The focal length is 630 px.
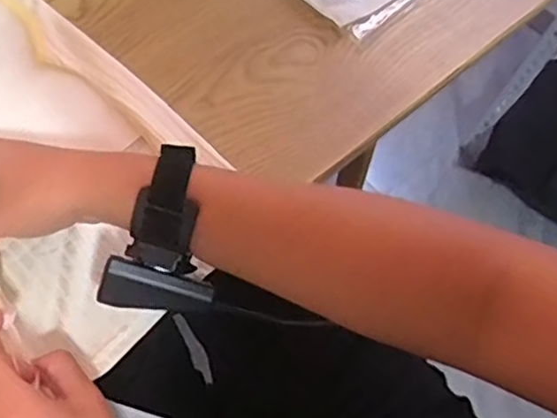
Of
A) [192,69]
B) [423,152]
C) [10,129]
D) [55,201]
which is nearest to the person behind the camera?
[55,201]

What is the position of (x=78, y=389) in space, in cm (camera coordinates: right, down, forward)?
(-11.5, 10.3, 36.3)

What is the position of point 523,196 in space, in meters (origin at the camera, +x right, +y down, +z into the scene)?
(0.504, -0.030, 1.392)

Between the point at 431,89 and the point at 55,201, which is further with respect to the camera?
the point at 431,89

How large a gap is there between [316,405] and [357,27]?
326 mm

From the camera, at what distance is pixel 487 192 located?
141.9 centimetres

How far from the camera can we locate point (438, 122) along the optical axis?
1458 millimetres

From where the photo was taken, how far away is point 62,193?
1.177 ft

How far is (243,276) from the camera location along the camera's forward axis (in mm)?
389

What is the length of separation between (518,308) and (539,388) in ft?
0.138

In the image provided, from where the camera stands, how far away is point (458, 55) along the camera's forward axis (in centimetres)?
58.1

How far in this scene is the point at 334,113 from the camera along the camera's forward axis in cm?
54.3

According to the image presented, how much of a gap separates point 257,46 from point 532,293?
0.319 meters

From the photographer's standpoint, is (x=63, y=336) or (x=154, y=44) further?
(x=154, y=44)

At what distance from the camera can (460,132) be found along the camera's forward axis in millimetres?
1450

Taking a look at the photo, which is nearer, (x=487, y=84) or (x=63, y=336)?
(x=63, y=336)

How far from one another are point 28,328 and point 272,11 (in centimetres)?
35.0

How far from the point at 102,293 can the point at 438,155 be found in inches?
45.39

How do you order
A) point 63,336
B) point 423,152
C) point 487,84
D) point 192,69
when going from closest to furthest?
point 63,336, point 192,69, point 423,152, point 487,84

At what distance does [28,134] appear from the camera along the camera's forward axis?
0.479m

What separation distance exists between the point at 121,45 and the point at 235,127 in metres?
0.126

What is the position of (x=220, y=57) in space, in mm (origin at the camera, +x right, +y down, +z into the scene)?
(-51, -134, 550)

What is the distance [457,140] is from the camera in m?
1.437
